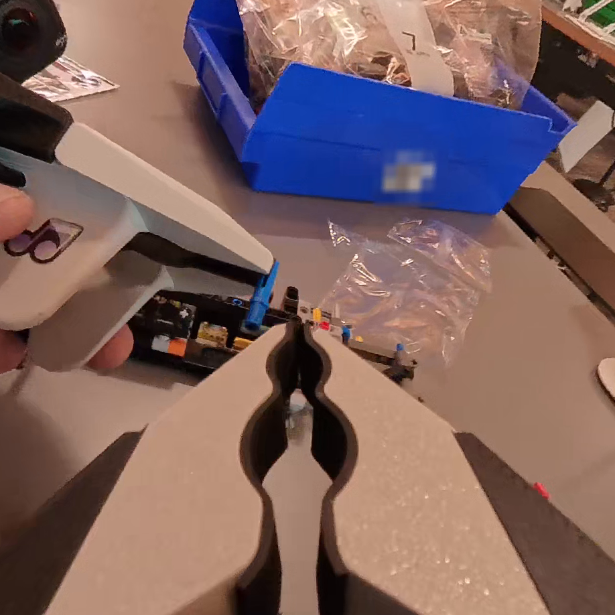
How far off is the point at (553, 559) from whoever took this picture? Report lengths in millimeters.
Approximately 69 mm.
Work out whether the point at (51, 78) or the point at (34, 255) is the more distant one.
The point at (51, 78).
Depth estimate for the point at (567, 419), please. Report lengths in millimeters.
Approximately 357 mm.
Tell me if the point at (611, 350) is nearer to the camera than 300 mm. Write 1 for yes and 0 for no.
0
i need the depth for the point at (44, 536)
Report lengths in millimeters.
Approximately 71 mm.
How much distance lies between the point at (611, 350) and the point at (553, 559), point to point? Report lengths in millimeters.
Approximately 432 mm.
What's the range from the camera to the point at (7, 581)? Report lengths in millimeters.
Approximately 64 mm.
